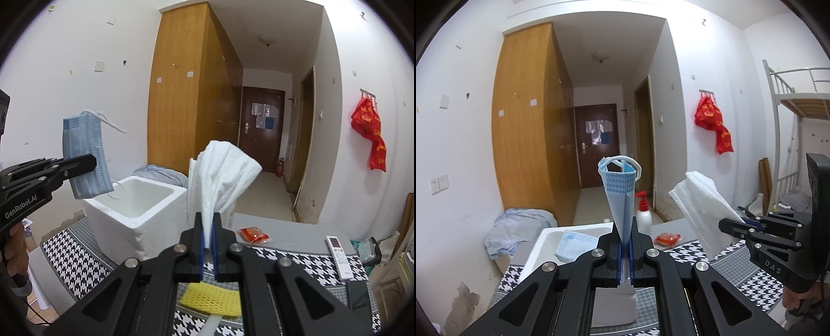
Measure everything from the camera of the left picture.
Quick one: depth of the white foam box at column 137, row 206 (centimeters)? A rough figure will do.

around 41 cm

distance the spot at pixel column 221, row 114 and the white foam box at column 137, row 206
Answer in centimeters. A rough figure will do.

around 200 cm

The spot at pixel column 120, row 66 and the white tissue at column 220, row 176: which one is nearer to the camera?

the white tissue at column 220, row 176

